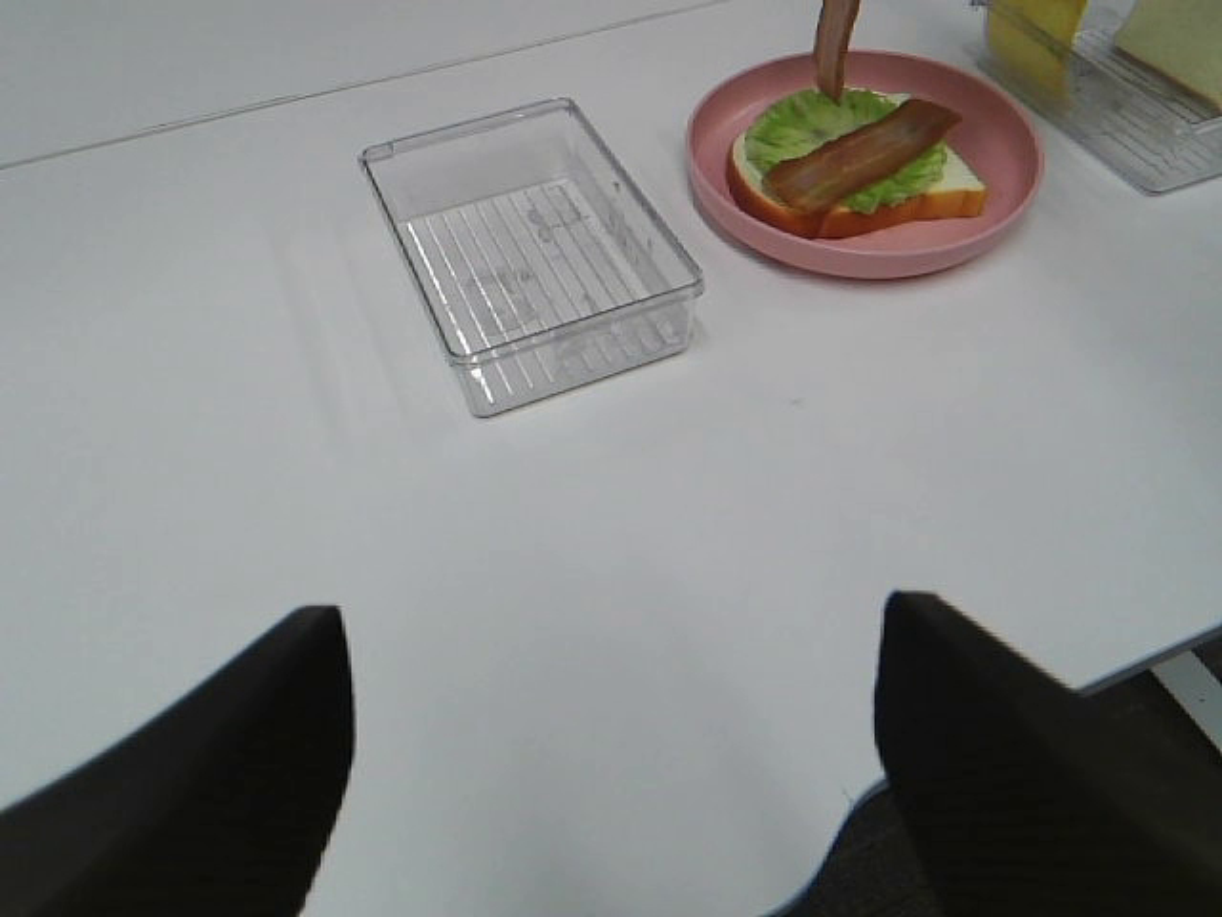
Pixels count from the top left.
How long is the bacon strip at x=816, y=180 physically?
around 12.1 cm
the depth at the bacon strip at x=816, y=180?
around 54.1 cm
